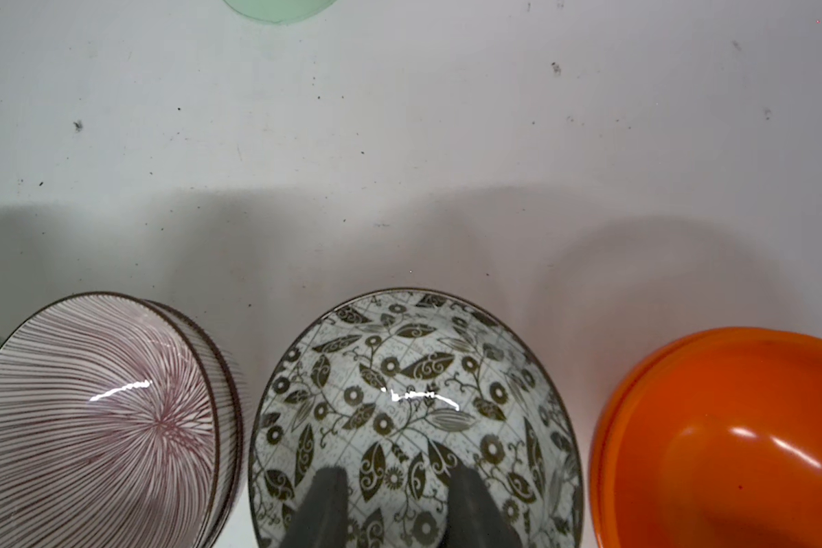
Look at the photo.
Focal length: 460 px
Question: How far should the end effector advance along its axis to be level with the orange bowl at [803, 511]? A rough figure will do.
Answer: Around 5 cm forward.

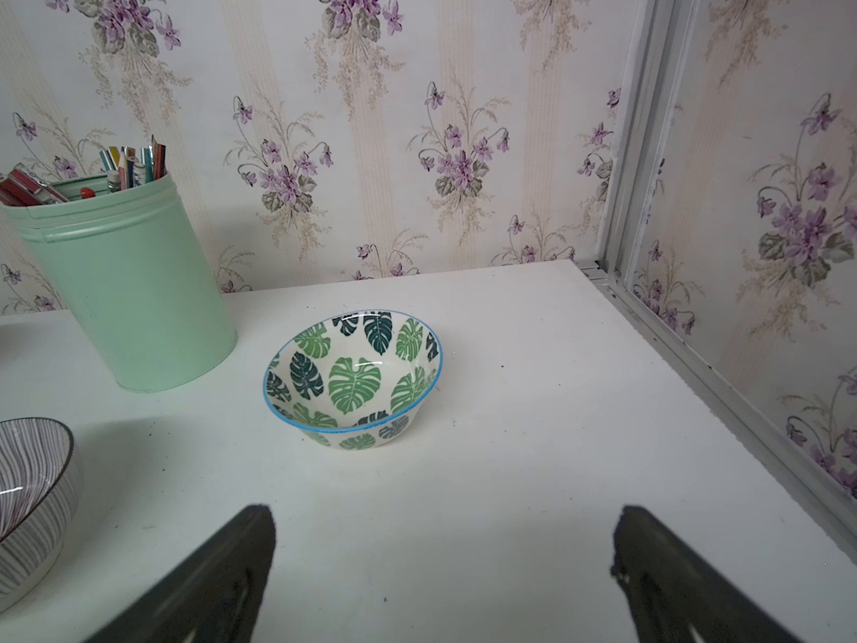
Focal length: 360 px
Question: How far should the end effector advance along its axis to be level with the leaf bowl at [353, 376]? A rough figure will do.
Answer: Around 20 cm forward.

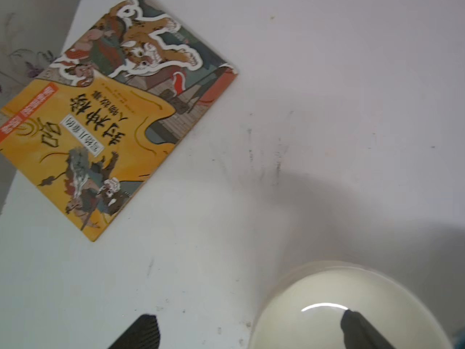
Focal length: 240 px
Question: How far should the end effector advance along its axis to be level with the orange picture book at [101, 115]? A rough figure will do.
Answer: Around 21 cm forward.

